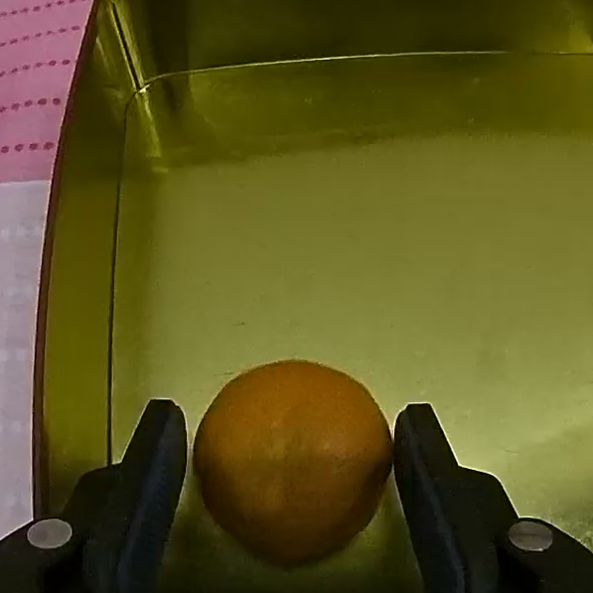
Question: With respect to the camera, is the square gold metal tray at (407,166) moved farther or closer when it's brought to the large orange at (291,444)?
Answer: closer

Question: Quick one: the large orange at (291,444) narrower than 2 centimeters? Yes or no?
Answer: no

Question: Say whether the large orange at (291,444) appears up or down from the square gold metal tray at (407,166) in the image.
Answer: down

Question: To get the square gold metal tray at (407,166) over to the large orange at (291,444), would it have to go right or left in the image?
Answer: left

